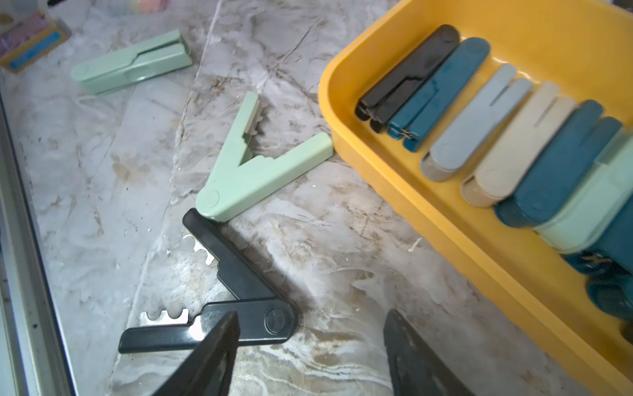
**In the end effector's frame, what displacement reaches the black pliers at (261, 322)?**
Left: 4.0 centimetres, down: 6.9 centimetres, forward: 4.9 centimetres

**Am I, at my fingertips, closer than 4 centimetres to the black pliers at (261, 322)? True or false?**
False

